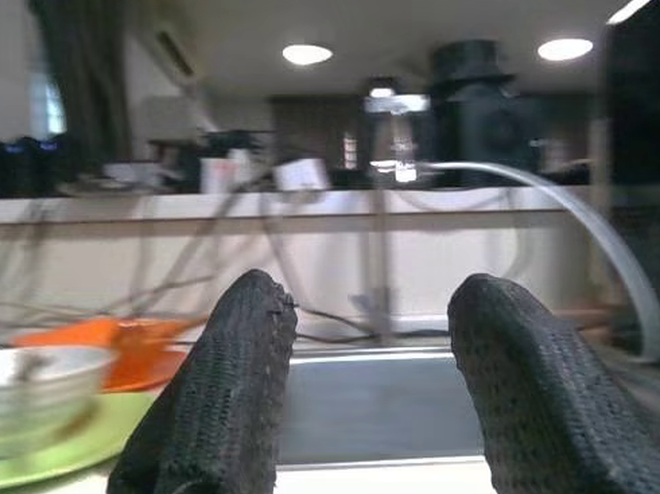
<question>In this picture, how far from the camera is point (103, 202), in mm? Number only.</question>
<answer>863</answer>
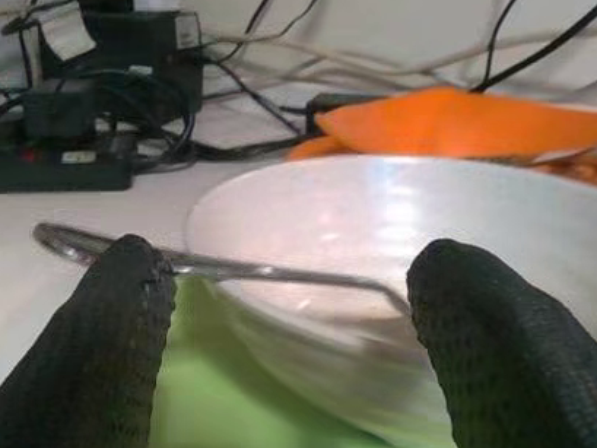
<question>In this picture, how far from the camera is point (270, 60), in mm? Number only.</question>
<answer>659</answer>
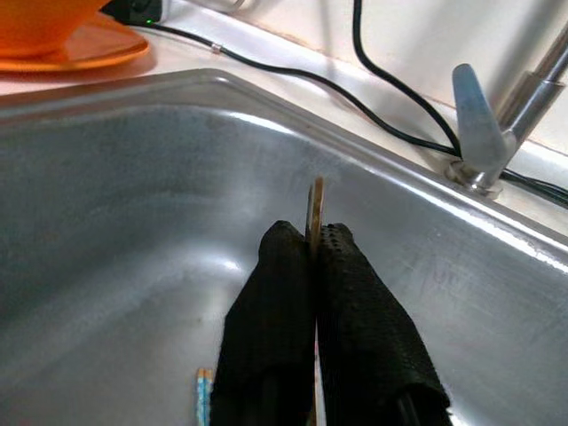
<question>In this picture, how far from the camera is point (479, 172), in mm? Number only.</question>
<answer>282</answer>
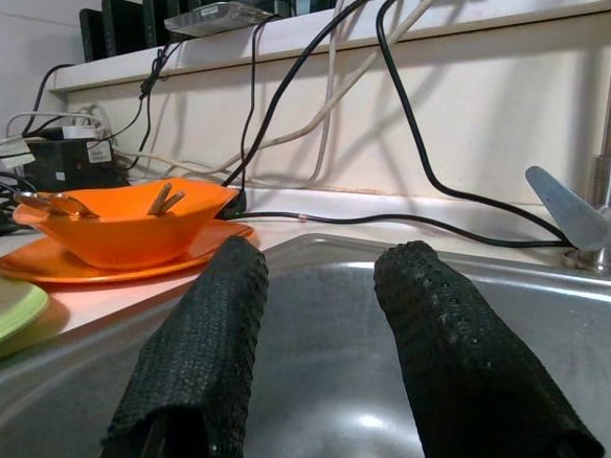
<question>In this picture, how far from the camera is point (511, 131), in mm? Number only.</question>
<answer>404</answer>
